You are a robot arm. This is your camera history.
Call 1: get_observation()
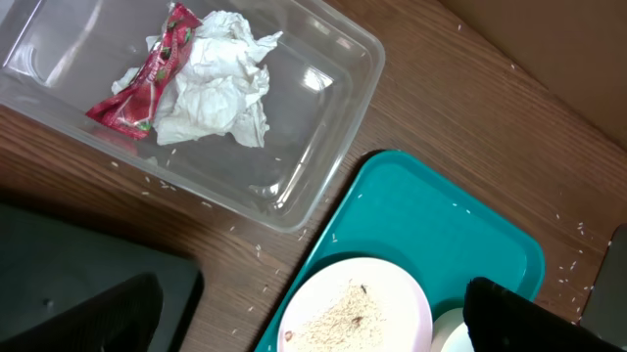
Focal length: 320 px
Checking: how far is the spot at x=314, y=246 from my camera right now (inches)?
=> 14.6 inches
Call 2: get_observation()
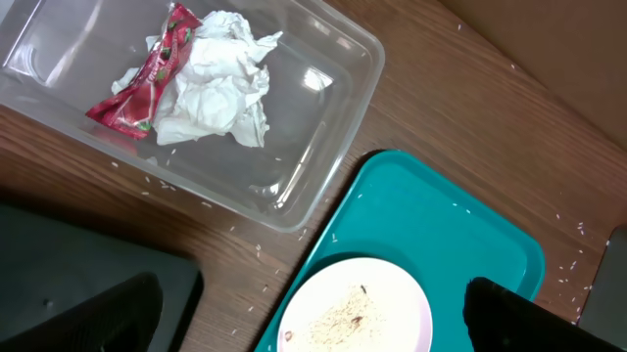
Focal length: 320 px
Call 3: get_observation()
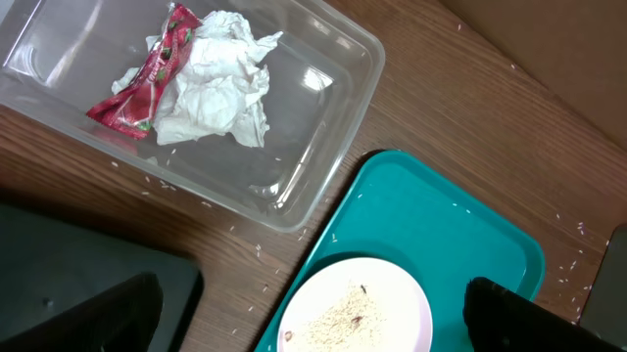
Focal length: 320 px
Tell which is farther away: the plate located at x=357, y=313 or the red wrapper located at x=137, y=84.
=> The plate
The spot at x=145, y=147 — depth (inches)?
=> 12.7 inches
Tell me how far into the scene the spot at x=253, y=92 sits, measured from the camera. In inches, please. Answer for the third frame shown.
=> 12.4 inches
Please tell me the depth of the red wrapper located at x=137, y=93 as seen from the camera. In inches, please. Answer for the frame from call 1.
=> 11.1 inches
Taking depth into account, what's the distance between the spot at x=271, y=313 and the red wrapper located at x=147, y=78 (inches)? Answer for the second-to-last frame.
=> 10.8 inches
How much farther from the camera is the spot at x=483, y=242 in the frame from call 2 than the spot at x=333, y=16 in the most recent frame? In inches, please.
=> 6.1 inches
